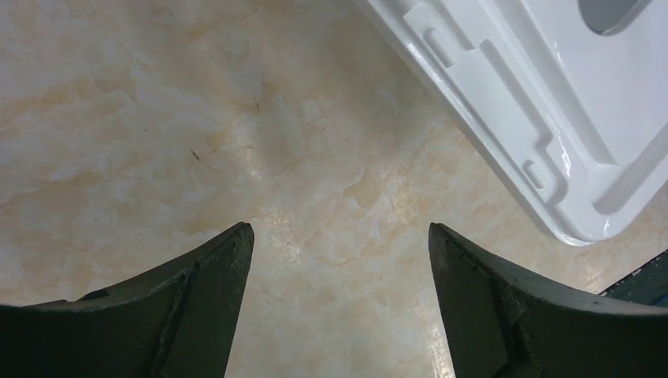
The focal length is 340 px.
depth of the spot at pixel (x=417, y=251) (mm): 313
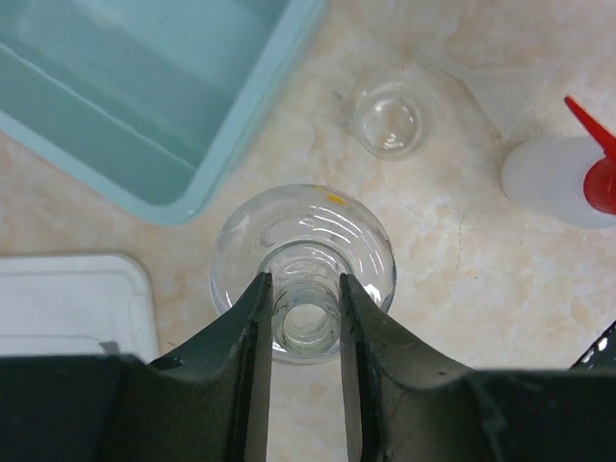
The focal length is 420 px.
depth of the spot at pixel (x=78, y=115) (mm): 314
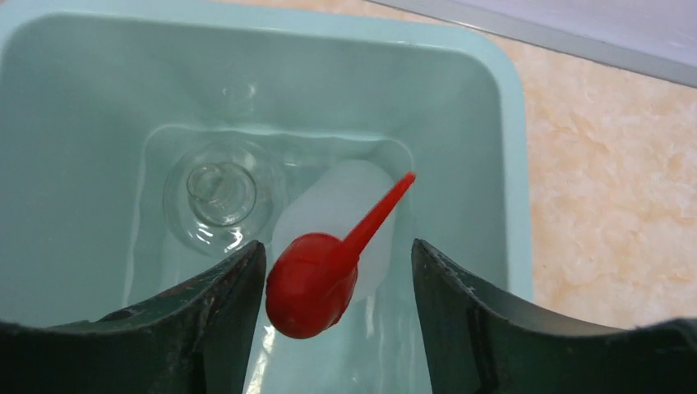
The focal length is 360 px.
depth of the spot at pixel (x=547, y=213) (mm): 303
